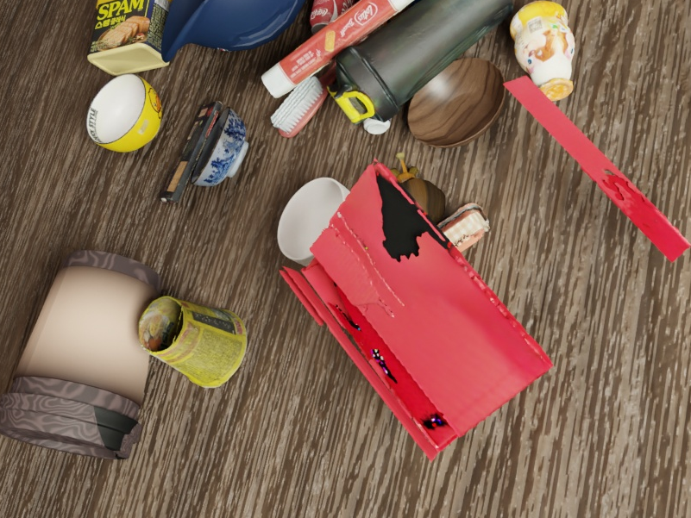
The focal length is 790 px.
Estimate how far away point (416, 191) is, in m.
0.86
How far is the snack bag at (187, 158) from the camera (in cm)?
110.0
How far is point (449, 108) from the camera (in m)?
0.88
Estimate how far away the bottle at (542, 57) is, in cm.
85.6
